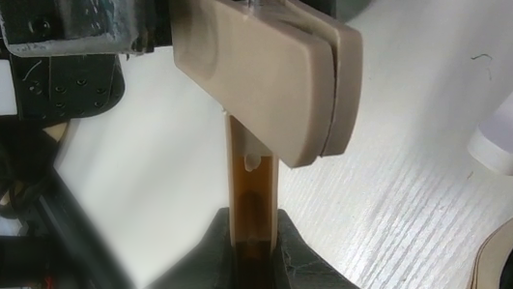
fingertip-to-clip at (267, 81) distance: 3.4 inches
